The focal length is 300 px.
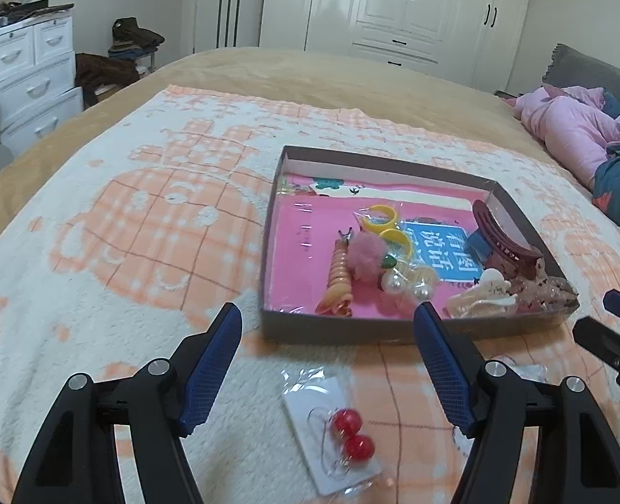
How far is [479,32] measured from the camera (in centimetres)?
184.0

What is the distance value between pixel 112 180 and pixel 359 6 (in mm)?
2554

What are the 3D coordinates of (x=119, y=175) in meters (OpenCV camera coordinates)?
(-0.240, -0.091, 0.313)

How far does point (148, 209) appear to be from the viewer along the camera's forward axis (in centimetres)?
28.1

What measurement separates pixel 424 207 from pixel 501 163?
33.5 centimetres

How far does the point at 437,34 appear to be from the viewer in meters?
1.937

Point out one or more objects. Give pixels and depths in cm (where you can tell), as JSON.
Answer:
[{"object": "shallow brown box", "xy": [273, 236]}, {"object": "blanket", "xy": [82, 241], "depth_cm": 23.5}]

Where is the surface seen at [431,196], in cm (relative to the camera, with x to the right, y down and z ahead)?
(15.9, -7.3, 36.9)

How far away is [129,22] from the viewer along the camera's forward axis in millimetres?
1411

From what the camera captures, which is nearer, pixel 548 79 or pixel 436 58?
pixel 548 79

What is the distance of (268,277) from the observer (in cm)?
22.6

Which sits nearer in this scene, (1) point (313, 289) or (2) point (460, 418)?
(2) point (460, 418)

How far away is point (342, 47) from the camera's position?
2.115 meters

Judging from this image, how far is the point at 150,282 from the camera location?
220 mm

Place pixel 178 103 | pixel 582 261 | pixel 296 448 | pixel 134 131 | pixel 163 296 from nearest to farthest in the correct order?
1. pixel 296 448
2. pixel 163 296
3. pixel 582 261
4. pixel 134 131
5. pixel 178 103

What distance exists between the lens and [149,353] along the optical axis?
176mm

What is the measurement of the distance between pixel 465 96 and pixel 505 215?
110.1cm

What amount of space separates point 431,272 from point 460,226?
0.473ft
